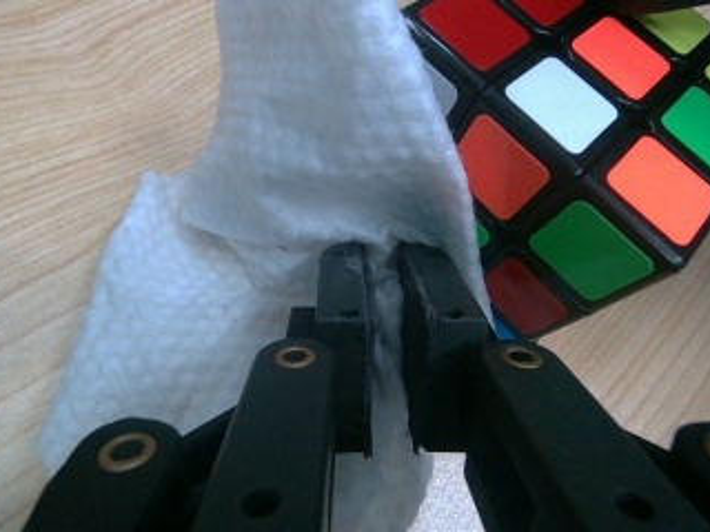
How far is the point at (x=114, y=307) from where the picture was taken? Tell me briefly.
0.090 m, roughly.
Now determine: the point at (x=47, y=335) or the white tissue @ (x=309, y=167), which is farther from the camera? Answer in a sentence.
The more distant is the point at (x=47, y=335).
What is the depth value of the point at (x=633, y=424)? Tell me briefly.
Close to 0.120 m.
The point at (x=391, y=267) or the point at (x=642, y=353): which one is farther away from the camera? Answer in a sentence.
My answer is the point at (x=642, y=353).
Tell me the distance between the camera and the point at (x=342, y=222). Answer in a sentence.
That's 0.085 m.
Tell me if the point at (x=27, y=355) is nearer to the camera than 0.04 m.
Nope.
